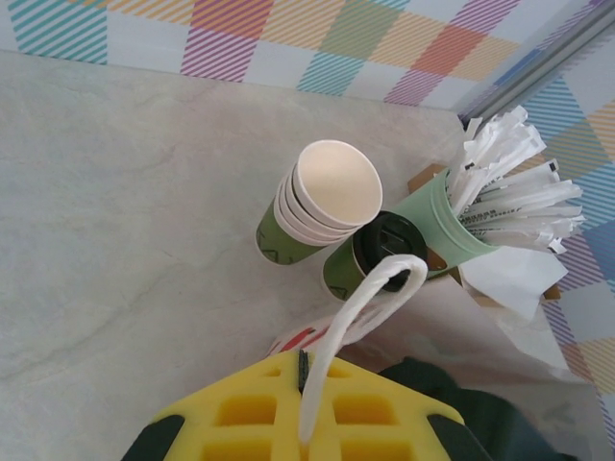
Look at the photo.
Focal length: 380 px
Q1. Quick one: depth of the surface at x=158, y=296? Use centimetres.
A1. Maybe 38.3 cm.

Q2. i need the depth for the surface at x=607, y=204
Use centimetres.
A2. Close to 61.5 cm.

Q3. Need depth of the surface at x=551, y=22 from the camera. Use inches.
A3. The camera is 23.3 in from the surface at x=551, y=22.

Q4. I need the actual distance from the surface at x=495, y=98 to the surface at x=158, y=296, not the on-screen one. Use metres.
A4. About 0.717 m, straight-line.

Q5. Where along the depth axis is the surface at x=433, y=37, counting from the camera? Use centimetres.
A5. Close to 55.9 cm.

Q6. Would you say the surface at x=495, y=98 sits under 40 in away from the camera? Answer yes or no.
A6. yes

